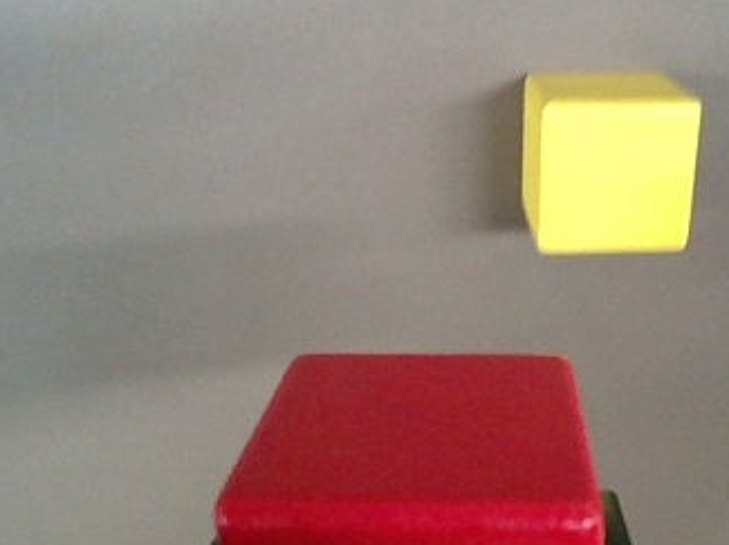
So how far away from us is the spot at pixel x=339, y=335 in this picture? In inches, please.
14.0 inches
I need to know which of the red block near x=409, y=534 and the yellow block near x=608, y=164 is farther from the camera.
the yellow block
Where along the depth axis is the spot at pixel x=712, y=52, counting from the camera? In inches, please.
11.7 inches
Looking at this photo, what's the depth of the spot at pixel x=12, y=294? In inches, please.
14.1 inches
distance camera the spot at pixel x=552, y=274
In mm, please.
336 millimeters
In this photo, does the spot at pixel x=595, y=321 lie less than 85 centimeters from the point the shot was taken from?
yes
